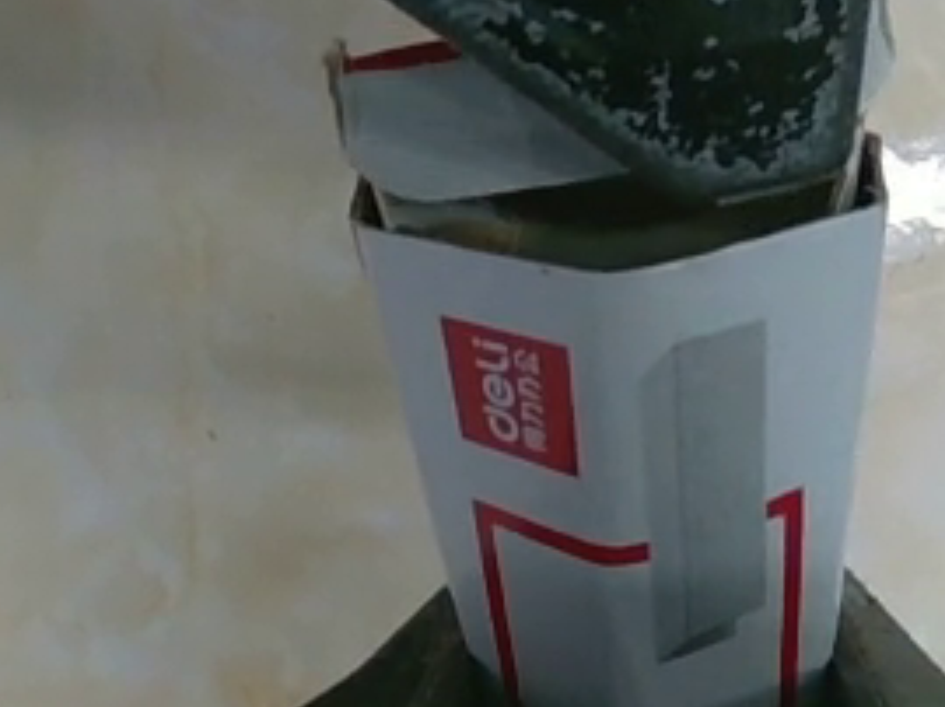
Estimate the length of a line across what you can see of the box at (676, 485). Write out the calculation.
True span ~ 3.0 cm
Edges: (435, 522), (850, 459)
Span in pixels = sqrt((850 - 435)**2 + (522 - 459)**2) = 420 px
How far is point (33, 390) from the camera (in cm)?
17.6
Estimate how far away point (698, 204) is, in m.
0.084
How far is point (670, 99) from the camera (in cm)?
7.6
